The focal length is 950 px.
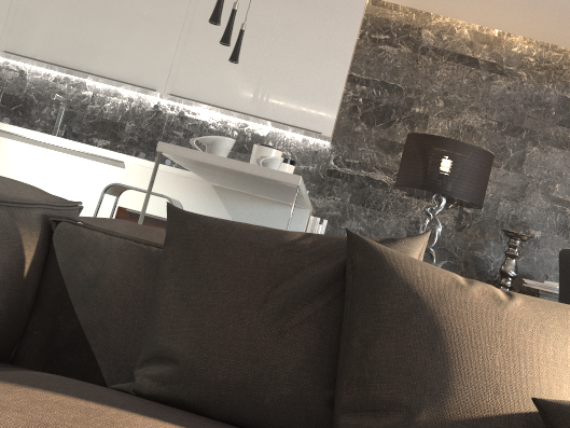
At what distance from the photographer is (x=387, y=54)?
658 cm

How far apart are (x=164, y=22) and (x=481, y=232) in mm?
2578

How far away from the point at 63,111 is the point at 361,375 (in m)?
5.35

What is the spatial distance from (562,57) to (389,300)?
18.0ft

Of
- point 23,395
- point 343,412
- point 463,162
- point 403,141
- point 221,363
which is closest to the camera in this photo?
point 23,395

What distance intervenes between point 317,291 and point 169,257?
272mm

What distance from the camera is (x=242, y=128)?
21.6 feet

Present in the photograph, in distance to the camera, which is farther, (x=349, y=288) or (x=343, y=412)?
(x=349, y=288)

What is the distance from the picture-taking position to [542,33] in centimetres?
616

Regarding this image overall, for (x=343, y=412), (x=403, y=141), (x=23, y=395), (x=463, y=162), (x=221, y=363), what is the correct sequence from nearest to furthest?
(x=23, y=395) → (x=343, y=412) → (x=221, y=363) → (x=463, y=162) → (x=403, y=141)

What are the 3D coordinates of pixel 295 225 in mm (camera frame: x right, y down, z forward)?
(69, 70, 5851)

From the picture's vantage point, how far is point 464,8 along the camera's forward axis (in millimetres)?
6065

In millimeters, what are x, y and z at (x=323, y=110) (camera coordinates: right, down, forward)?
(257, -683, 6227)

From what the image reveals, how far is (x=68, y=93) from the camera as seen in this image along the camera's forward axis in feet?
21.8

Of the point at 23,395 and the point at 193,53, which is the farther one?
the point at 193,53

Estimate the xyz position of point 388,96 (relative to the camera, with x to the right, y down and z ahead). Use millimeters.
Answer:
(725, -821, 6565)

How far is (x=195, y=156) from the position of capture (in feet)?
13.0

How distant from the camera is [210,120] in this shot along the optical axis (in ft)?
21.6

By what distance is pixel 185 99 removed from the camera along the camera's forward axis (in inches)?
247

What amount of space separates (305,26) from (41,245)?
4.68 meters

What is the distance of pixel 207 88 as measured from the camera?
6269 mm

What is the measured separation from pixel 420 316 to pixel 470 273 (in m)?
5.15
